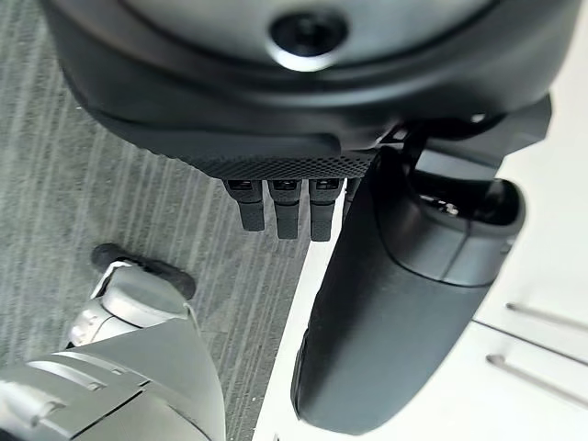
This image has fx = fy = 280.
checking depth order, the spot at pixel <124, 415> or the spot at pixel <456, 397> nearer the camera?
the spot at pixel <124, 415>

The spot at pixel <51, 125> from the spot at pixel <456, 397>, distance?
approx. 66.9cm

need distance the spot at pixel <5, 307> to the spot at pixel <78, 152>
approx. 27.0cm

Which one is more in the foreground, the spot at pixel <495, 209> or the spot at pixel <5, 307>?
the spot at pixel <495, 209>

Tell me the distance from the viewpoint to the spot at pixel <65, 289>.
approx. 46.0cm

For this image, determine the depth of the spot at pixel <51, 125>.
approx. 41.1cm

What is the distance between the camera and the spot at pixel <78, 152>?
approx. 43.1cm

